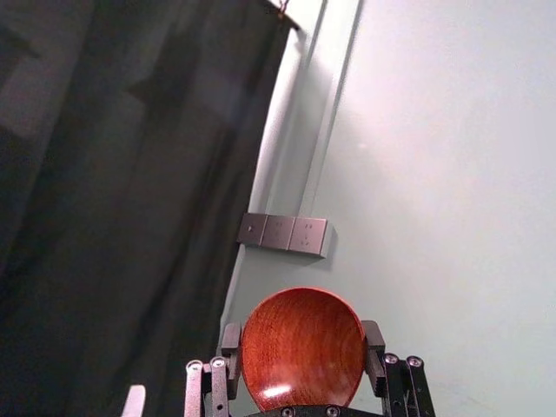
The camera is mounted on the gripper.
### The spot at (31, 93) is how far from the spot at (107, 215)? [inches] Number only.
11.0

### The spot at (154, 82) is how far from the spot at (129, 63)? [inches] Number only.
2.6

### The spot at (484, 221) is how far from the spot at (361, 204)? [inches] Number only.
10.1

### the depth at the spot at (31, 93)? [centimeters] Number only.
65.6

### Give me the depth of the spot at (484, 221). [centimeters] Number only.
66.6

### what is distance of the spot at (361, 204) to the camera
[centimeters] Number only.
81.9

